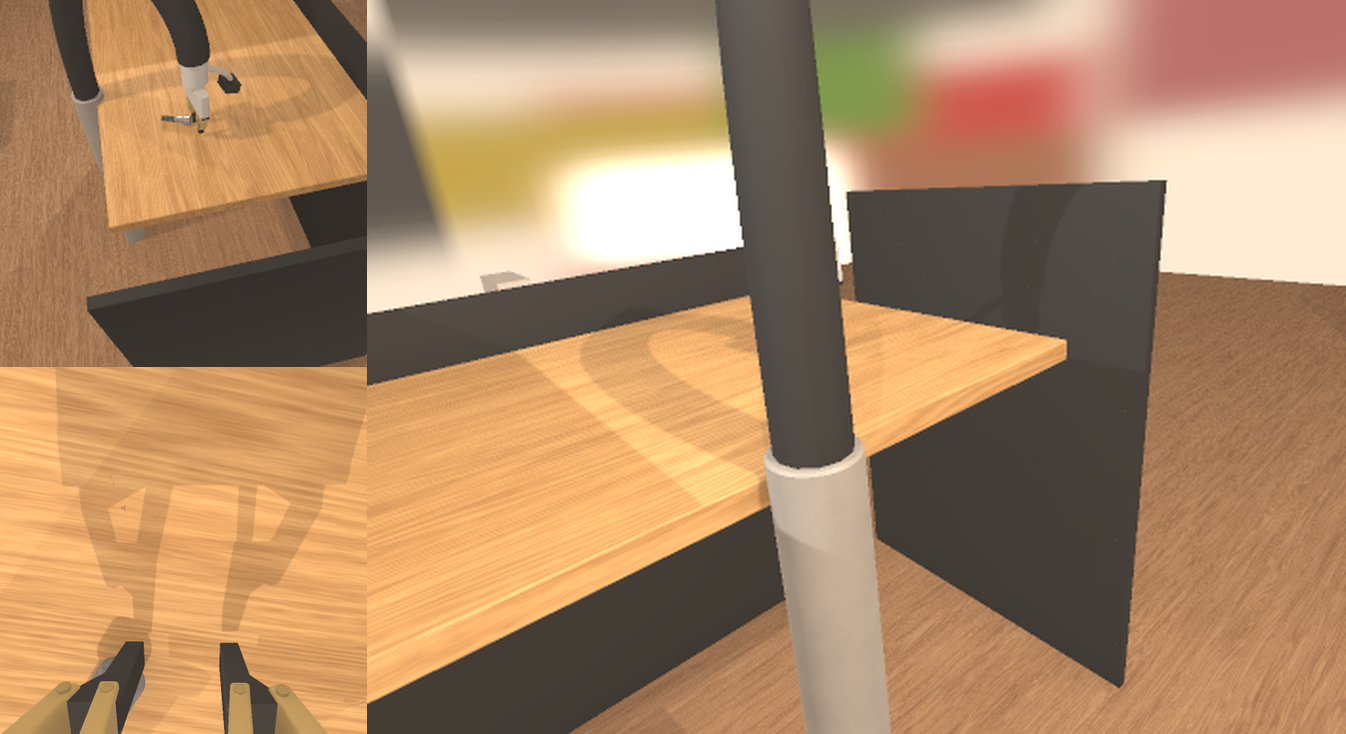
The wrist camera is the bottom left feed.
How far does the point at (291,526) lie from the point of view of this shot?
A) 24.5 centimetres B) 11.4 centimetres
B
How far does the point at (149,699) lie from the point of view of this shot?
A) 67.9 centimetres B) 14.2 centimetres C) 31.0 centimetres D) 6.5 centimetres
B
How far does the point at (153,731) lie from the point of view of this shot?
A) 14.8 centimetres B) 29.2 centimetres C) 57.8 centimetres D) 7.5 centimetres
A
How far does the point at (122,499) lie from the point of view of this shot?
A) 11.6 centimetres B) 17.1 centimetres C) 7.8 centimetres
A
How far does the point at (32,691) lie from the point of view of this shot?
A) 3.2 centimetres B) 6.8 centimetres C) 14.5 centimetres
C
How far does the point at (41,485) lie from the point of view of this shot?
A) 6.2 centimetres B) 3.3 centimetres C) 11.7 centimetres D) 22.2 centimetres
C
